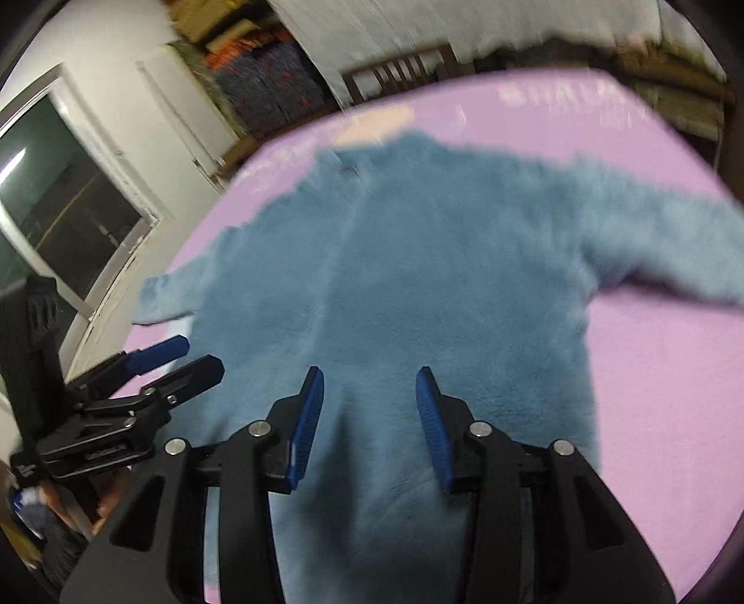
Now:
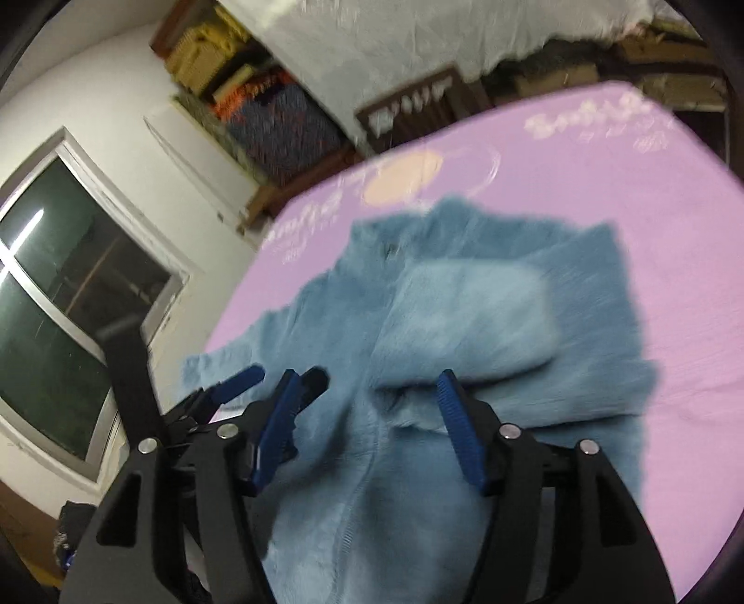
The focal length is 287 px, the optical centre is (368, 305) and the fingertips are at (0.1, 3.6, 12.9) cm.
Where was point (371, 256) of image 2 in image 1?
[331, 174]
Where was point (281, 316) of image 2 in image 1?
[240, 229]
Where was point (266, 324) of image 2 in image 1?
[225, 237]
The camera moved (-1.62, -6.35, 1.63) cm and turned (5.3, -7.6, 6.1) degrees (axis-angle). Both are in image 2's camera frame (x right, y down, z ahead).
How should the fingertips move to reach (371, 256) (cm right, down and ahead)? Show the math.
In image 1: (331, 174)
Lens distortion: too large to triangulate
Depth ~ 29.6 cm
Right of the camera = (x - centre x) * depth / focal length = (371 - 368) * 29.6 / 287 = 0.3 cm
Down from the camera = (y - centre y) * depth / focal length = (256 - 305) * 29.6 / 287 = -5.1 cm
Offset = (right, down, depth) - fingertips = (0.3, -5.1, 29.6) - (0.1, 3.6, 12.9) = (0.2, -8.7, 16.7) cm
Is that point where the fingertips would close? no
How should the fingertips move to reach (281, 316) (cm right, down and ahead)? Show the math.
In image 1: (240, 229)
Lens distortion: too large to triangulate
Depth ~ 35.3 cm
Right of the camera ~ -11.0 cm
Down from the camera ~ 1.5 cm
Offset = (right, down, depth) - fingertips = (-11.0, 1.5, 35.3) - (0.1, 3.6, 12.9) = (-11.1, -2.1, 22.4) cm
Is that point where the fingertips would close? no
